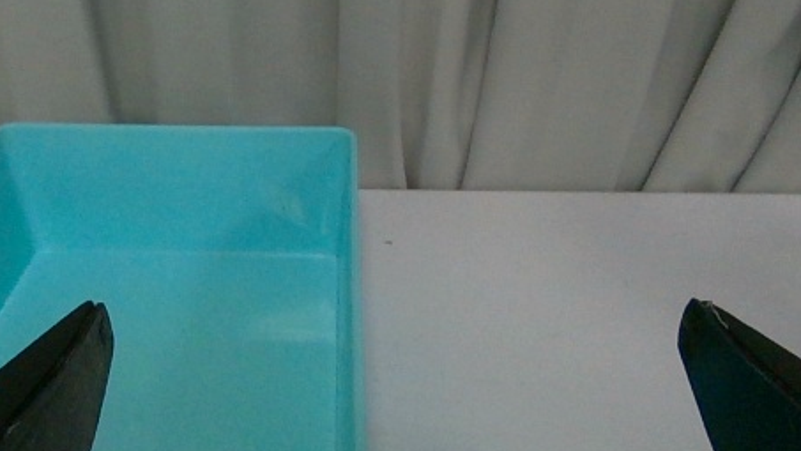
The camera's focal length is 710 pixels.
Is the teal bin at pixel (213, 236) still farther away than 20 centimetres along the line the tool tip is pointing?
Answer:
Yes
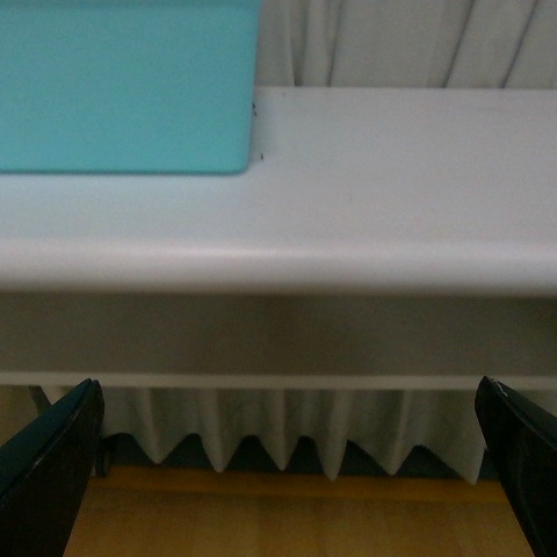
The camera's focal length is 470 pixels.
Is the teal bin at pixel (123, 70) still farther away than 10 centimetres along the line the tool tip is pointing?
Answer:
Yes
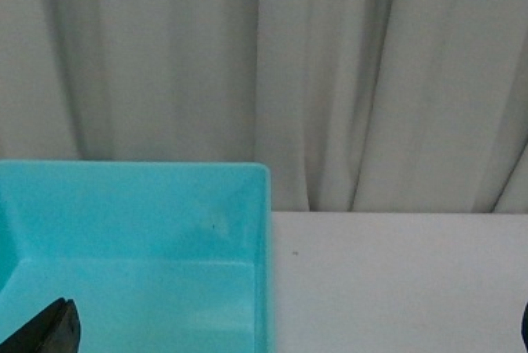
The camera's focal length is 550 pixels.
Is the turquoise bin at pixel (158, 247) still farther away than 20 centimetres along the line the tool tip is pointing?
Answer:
Yes
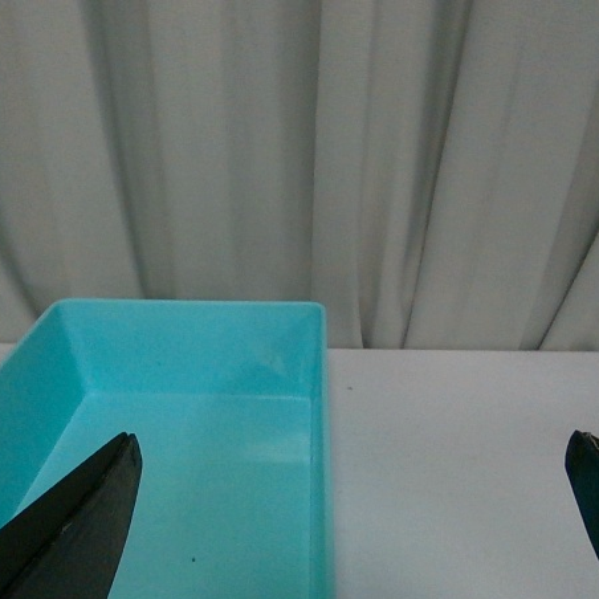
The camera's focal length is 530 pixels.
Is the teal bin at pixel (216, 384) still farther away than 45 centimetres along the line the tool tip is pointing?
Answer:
No
